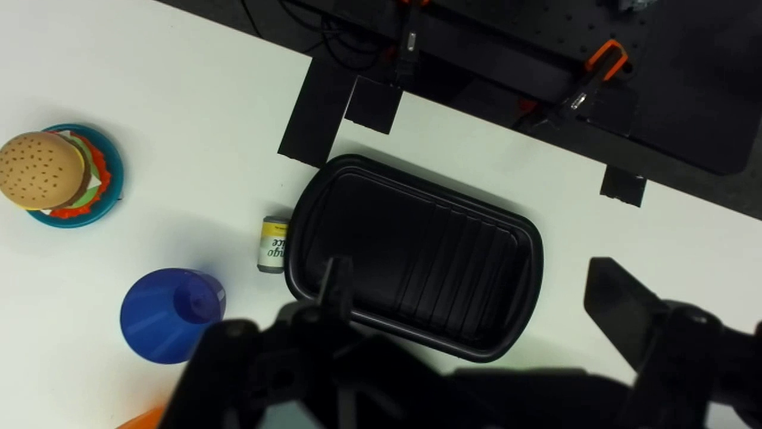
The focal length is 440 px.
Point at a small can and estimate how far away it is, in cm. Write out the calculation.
Location: (274, 244)
Opposite edges: (269, 273), (275, 215)
Size in the image = sqrt((275 - 269)^2 + (273 - 215)^2) = 58 px
True size ≈ 5.7 cm
Distance from the camera = focal length * true size / size in the image = 440 * 5.7 / 58 = 43.2 cm
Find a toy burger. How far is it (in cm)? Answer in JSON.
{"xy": [44, 171], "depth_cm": 36.8}
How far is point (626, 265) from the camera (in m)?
0.481
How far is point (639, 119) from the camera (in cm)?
45.8
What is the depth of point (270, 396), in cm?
11.4
